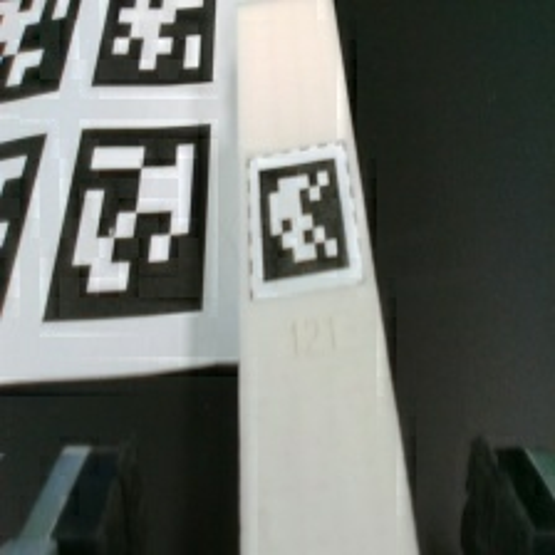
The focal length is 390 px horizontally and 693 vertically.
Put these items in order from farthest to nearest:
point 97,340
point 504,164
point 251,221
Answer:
point 504,164
point 97,340
point 251,221

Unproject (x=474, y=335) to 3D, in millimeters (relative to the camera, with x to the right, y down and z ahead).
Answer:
(57, 10, 117)

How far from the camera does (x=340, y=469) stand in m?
0.075

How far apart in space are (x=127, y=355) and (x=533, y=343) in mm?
120

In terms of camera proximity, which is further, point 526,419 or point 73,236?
point 73,236

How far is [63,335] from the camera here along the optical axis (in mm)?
118

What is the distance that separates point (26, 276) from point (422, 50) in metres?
0.155

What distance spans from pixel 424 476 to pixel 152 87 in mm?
128

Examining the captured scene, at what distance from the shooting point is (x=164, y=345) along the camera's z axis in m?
0.117

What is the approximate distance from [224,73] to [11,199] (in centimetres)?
8.2

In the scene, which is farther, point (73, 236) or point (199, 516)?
point (73, 236)

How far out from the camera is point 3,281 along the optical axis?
0.126 meters

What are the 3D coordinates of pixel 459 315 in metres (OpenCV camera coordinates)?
(0.054, 0.007, 0.119)

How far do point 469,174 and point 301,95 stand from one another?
0.218ft

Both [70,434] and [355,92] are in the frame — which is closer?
[70,434]

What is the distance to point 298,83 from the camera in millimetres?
116

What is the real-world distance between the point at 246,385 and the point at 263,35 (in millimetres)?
71

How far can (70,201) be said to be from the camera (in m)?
0.137

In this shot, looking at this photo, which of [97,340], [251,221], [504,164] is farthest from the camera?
[504,164]

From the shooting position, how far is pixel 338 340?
0.278 ft

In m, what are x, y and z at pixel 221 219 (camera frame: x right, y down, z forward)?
(-0.021, -0.010, 0.134)

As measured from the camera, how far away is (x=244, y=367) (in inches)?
3.32

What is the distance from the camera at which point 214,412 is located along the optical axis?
110 millimetres
